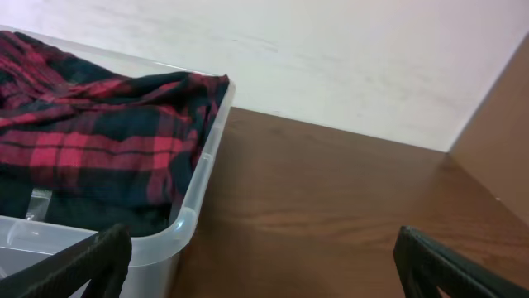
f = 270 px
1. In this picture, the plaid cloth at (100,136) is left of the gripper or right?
Left
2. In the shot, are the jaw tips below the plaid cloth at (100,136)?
Yes
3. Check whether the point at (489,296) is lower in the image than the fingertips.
Yes
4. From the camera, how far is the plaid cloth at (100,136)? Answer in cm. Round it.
Roughly 20cm
